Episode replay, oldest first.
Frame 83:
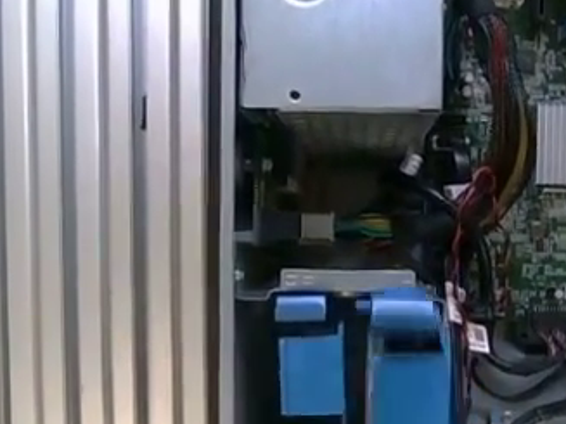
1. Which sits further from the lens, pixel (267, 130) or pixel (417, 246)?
Pixel (417, 246)
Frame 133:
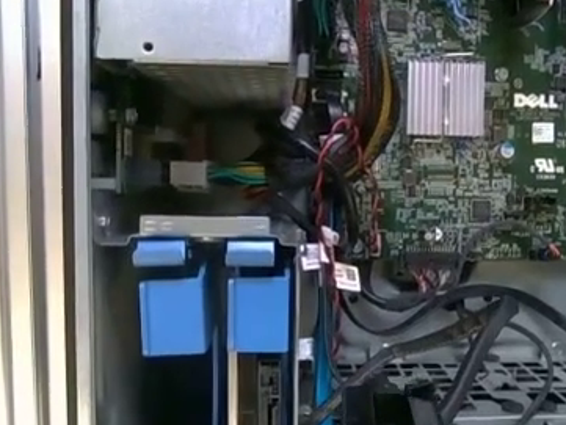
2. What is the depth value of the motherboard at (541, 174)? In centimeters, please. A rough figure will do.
35 centimetres
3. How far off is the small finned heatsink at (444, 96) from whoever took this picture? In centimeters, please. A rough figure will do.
34 centimetres
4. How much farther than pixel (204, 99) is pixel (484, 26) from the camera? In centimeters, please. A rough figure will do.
5 centimetres
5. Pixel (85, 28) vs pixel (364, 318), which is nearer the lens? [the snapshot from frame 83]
Pixel (364, 318)
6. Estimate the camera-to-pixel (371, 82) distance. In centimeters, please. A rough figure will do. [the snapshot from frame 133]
28 centimetres
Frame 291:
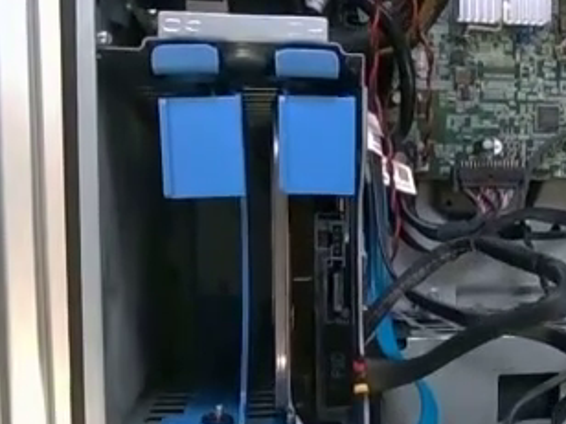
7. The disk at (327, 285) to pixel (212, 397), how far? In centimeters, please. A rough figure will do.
8 centimetres
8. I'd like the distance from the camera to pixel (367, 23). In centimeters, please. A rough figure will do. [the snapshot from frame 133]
28 centimetres
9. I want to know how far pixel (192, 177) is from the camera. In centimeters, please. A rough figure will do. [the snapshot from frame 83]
39 centimetres
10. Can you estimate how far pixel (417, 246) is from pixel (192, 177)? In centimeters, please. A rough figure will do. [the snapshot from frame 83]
14 centimetres
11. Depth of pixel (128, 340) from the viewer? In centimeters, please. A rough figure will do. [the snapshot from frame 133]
26 centimetres
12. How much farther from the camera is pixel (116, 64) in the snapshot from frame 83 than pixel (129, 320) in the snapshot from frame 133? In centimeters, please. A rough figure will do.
14 centimetres
